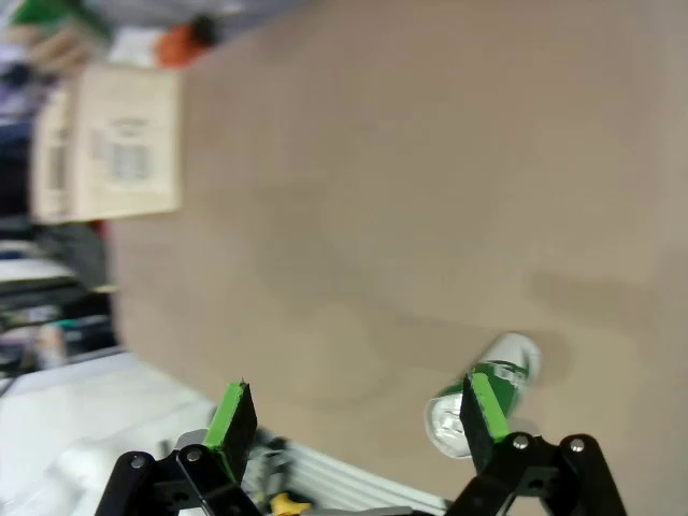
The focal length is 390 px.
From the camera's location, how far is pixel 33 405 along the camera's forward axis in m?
1.229

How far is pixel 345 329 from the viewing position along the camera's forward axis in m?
0.436

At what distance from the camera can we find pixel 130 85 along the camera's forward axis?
0.531m

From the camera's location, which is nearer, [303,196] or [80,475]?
[303,196]

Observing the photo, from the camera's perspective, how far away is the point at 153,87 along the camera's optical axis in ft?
1.866

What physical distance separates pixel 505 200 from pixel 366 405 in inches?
10.71

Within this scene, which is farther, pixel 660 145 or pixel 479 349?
pixel 479 349

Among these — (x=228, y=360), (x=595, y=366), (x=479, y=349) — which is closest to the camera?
(x=595, y=366)

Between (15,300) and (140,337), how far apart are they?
96.2 centimetres

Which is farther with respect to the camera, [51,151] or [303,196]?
[51,151]

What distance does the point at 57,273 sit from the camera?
1.355 meters

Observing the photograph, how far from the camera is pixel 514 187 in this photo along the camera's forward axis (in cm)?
30.4

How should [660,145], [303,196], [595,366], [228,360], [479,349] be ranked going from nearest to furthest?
[660,145], [595,366], [479,349], [303,196], [228,360]

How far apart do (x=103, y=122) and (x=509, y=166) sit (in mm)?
573

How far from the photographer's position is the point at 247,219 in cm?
52.2

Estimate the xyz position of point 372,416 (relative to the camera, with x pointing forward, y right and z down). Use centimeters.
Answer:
(42.7, 2.8, 17.3)

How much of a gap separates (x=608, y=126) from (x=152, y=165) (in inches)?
25.03

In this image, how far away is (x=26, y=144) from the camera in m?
1.268

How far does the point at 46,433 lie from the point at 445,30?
6.449 ft

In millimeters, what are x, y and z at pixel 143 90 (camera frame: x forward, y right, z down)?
(553, -345, -296)

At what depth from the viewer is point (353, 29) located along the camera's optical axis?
38.0cm

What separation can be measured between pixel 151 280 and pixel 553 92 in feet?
2.534

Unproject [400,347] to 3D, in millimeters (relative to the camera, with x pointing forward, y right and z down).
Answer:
(393, 54, 84)
